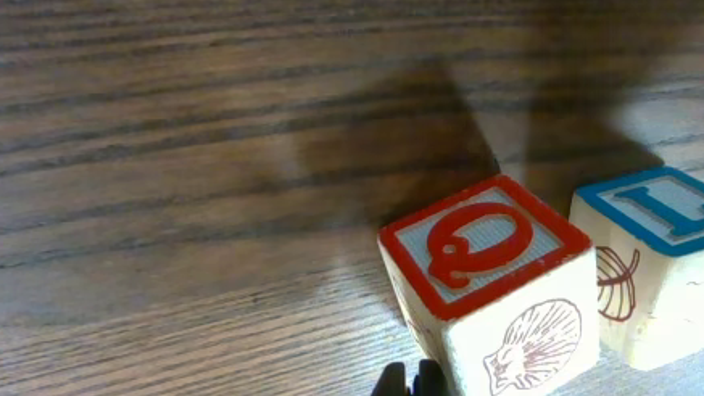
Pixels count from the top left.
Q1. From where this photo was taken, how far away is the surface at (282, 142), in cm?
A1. 9.0 cm.

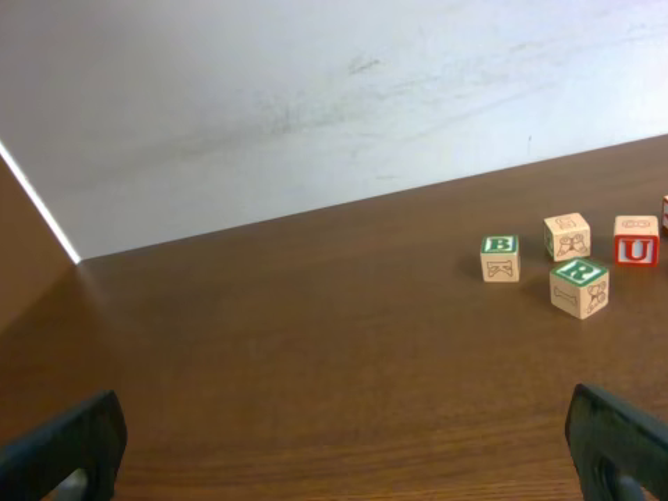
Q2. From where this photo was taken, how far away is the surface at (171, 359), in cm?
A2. 43.1 cm.

